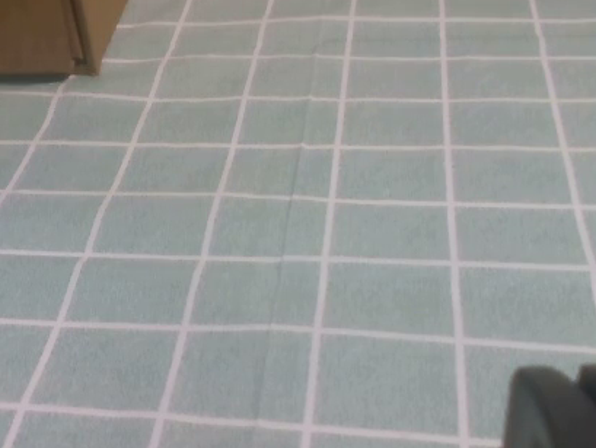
camera depth of the spot at pixel x=142, y=199: 384 mm.
the spot at pixel x=26, y=216 z distance from camera: 376 mm.
the spot at pixel x=386, y=390 camera range: 295 mm.
far object the spot at pixel x=22, y=336 vs the spot at pixel x=554, y=98: The spot at pixel x=554, y=98.
lens-to-spot at pixel x=194, y=123 distance: 431 mm.
distance camera to the spot at pixel x=418, y=301: 327 mm.
